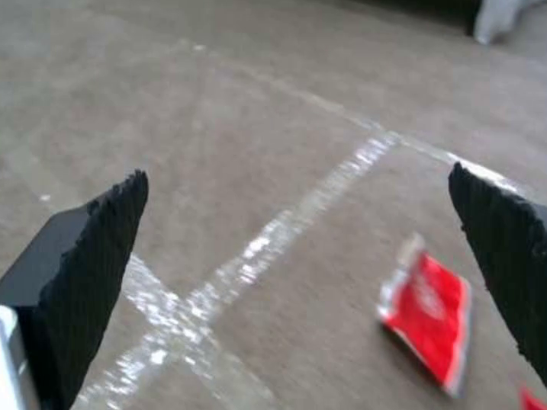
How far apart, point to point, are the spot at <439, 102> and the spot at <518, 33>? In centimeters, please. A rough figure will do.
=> 104
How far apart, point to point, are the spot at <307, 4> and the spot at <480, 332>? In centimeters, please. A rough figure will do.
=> 150
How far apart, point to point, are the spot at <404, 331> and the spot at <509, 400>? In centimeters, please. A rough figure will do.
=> 12
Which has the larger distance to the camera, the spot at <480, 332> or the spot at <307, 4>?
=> spot at <307, 4>
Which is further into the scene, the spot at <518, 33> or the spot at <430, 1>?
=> spot at <430, 1>
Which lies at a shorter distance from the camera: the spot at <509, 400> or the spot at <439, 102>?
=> spot at <509, 400>
